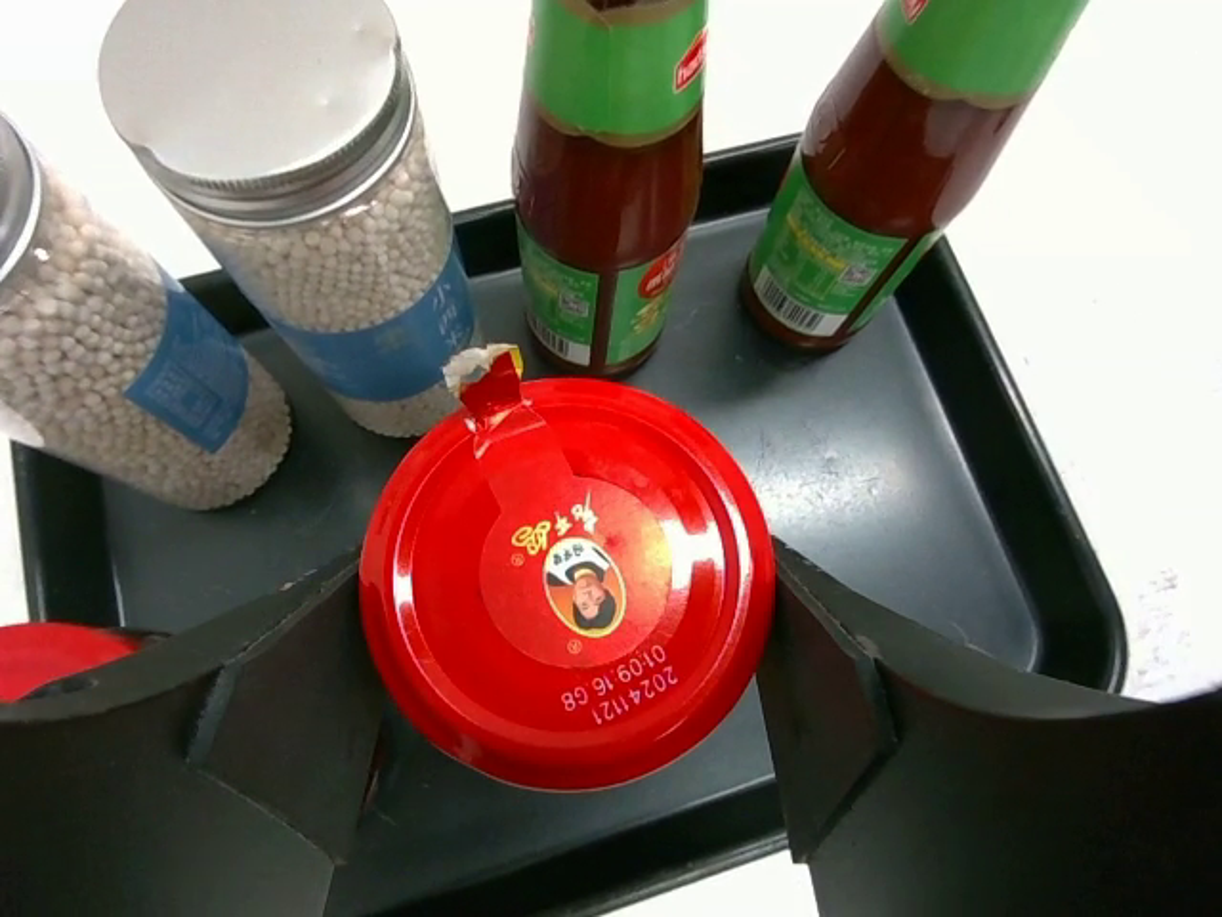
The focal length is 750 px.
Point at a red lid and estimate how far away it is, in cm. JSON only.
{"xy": [569, 574], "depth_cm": 11.8}
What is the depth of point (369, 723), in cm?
12.5
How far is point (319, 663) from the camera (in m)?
0.104
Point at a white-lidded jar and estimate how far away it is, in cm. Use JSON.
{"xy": [270, 113], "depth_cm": 13.9}
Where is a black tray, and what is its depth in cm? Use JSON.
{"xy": [892, 457], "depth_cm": 28.4}
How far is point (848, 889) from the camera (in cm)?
8.9
